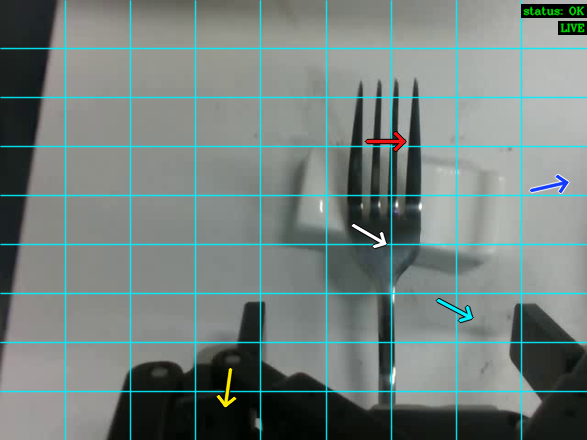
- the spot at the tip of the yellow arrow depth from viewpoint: 123 millimeters
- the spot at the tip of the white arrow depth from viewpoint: 215 millimeters
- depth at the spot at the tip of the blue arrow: 241 millimeters
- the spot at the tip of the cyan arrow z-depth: 230 millimeters
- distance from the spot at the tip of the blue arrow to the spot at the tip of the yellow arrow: 186 millimeters
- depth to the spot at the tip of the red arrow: 244 millimeters
